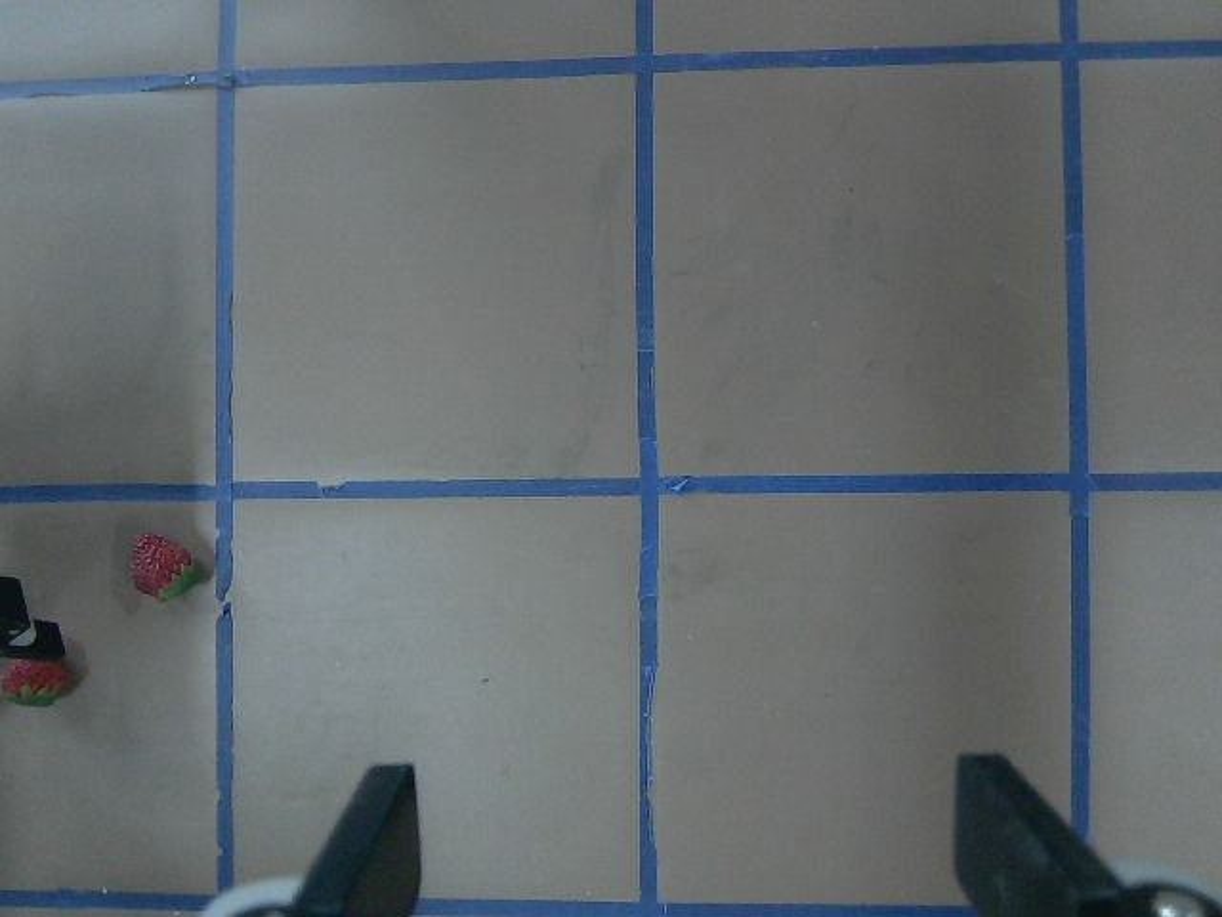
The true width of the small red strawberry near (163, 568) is 3.4 cm.
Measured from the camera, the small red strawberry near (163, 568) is 48.4 cm away.
